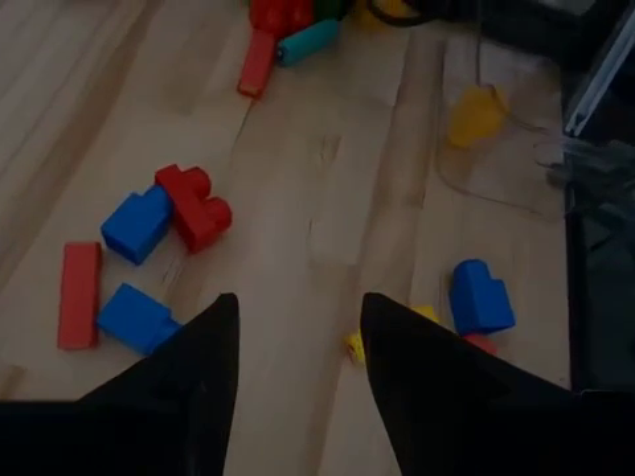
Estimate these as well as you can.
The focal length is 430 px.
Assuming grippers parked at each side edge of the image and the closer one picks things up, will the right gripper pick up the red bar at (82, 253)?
no
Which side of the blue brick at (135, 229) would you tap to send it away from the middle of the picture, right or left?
right
